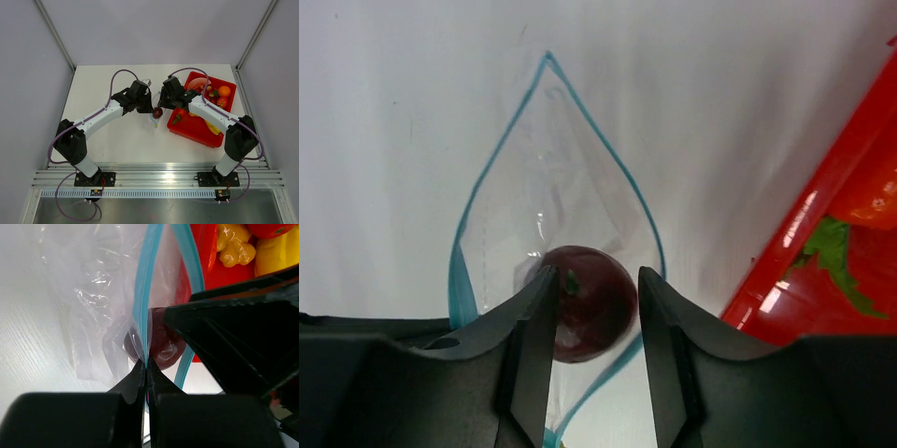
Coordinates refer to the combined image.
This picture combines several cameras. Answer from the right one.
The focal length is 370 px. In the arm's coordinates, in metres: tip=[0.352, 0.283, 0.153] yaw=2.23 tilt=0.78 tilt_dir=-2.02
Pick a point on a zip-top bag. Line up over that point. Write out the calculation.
Zip-top bag: pixel (551, 168)
Going straight down, the gripper lands at: (609, 266)
Offset right in the image ≈ -0.105 m
Offset up in the image ≈ 0.039 m
Image right, in the arm's axes = (cos(yaw), sin(yaw)) = (cos(2.23), sin(2.23)) = (-0.612, 0.790)
Image up, in the arm's axes = (-sin(yaw), cos(yaw)) = (-0.790, -0.612)
Move = offset right * image right + offset up * image up = -0.105 * (-0.612, 0.790) + 0.039 * (-0.790, -0.612) = (0.033, -0.107) m
Goal = tip + move = (0.352, 0.283) + (0.033, -0.107) = (0.385, 0.176) m
Length of the move = sqrt(0.033^2 + (-0.107)^2) = 0.112 m
Lined up already (within 0.02 m)? 0.112 >= 0.02, so no
